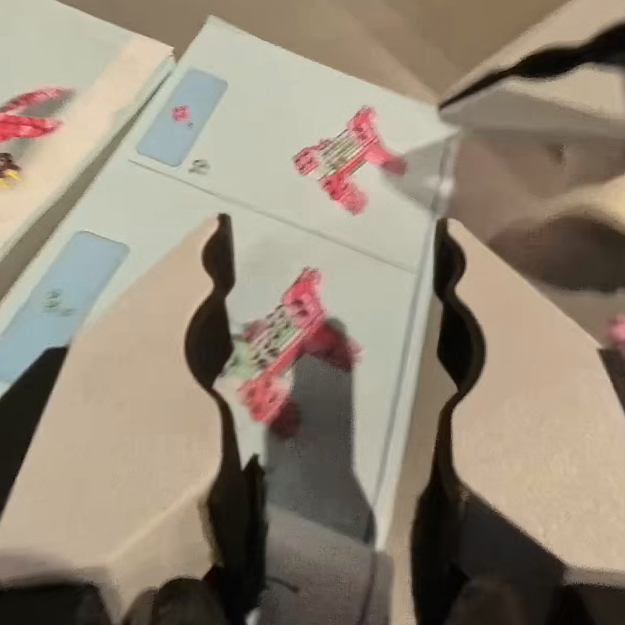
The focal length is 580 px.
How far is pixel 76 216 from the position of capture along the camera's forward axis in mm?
196

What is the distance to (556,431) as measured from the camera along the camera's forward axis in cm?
7.8

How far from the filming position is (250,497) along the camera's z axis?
0.532 feet

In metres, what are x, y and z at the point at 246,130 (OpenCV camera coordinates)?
(-0.026, -0.074, 0.234)

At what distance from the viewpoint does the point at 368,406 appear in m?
0.187

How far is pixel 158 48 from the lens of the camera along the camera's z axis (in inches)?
9.33

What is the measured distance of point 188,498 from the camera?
0.071 metres

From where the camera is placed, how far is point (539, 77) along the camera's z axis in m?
0.197

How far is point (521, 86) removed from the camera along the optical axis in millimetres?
185

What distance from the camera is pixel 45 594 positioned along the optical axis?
6.4 centimetres
